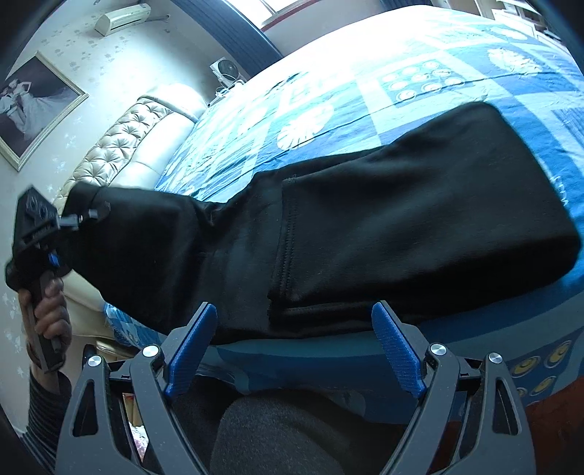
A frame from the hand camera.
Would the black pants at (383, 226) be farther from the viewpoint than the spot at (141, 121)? No.
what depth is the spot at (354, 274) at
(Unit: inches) 5.6in or so.
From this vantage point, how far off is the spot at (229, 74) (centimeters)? Roughly 197.4cm from the viewpoint.
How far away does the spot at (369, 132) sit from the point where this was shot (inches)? About 9.7in.
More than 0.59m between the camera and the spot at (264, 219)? No.
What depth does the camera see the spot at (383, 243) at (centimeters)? Depth: 13.8cm.
